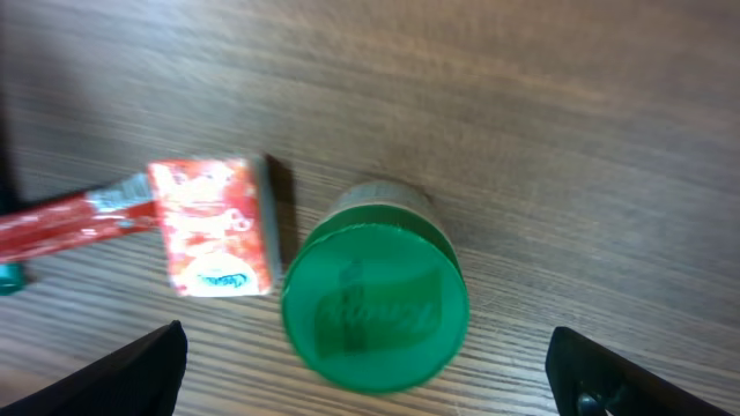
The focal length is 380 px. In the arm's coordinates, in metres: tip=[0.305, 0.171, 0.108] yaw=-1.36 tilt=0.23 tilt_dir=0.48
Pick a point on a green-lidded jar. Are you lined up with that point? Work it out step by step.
Green-lidded jar: at (372, 303)
Going straight down, the gripper lands at: (372, 290)
Error right in the image ≈ 0.000 m
Error up in the image ≈ -0.005 m
Image right, in the arm's axes = (cos(yaw), sin(yaw)) = (cos(-1.36), sin(-1.36)) = (0.209, -0.978)
Image up, in the arm's axes = (-sin(yaw), cos(yaw)) = (0.978, 0.209)
Move = error right * image right + error up * image up = 0.000 * (0.209, -0.978) + (-0.005) * (0.978, 0.209) = (-0.005, -0.001) m
Target = tip + move = (0.305, 0.171) + (-0.005, -0.001) = (0.300, 0.170) m
Distance to move = sqrt((-0.005)^2 + (-0.001)^2) = 0.005 m
Lined up (within 0.02 m)? 0.005 < 0.02, so yes
